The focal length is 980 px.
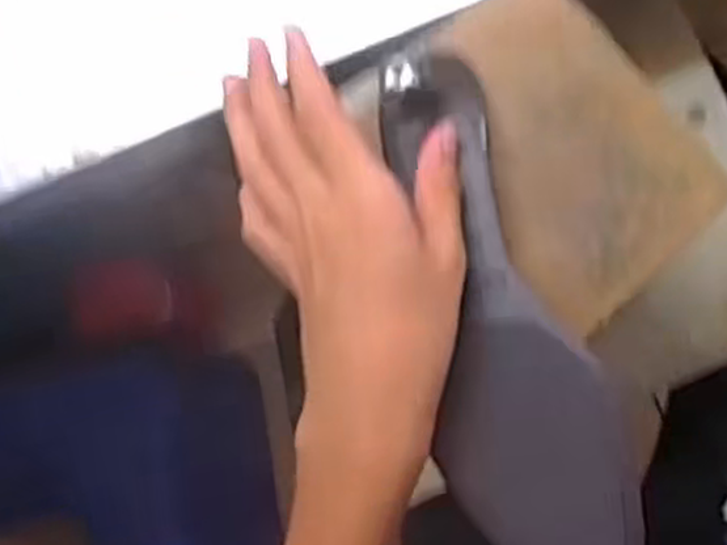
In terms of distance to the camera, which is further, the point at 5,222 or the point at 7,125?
the point at 5,222

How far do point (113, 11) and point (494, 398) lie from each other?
292mm

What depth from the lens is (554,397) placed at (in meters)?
0.40

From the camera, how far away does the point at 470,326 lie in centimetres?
41.1

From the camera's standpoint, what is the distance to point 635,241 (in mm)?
444

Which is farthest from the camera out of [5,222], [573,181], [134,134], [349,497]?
[5,222]

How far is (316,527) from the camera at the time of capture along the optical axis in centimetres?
40.4

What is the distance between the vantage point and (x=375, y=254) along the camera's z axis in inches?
15.18

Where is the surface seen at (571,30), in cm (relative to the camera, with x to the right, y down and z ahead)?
(9.8, -11.3, 45.5)

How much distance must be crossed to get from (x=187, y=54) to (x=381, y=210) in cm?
18.8

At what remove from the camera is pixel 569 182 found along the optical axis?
44.8cm

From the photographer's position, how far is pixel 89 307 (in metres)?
1.14

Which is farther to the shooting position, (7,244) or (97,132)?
(7,244)

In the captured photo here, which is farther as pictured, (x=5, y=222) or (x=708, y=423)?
(x=5, y=222)

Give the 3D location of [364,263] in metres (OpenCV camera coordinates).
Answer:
(0.001, -0.003, 0.384)

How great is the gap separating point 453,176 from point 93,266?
2.587 ft

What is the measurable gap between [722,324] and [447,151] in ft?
0.81

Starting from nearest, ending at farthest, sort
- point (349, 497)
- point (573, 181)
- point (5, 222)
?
1. point (349, 497)
2. point (573, 181)
3. point (5, 222)

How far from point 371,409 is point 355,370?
1.7cm

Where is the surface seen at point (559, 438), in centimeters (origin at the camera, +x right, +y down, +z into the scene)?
(8.2, 6.9, 40.2)

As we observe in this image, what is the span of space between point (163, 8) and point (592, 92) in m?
0.23

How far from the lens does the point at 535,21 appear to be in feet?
1.49

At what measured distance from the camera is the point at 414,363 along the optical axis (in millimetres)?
389
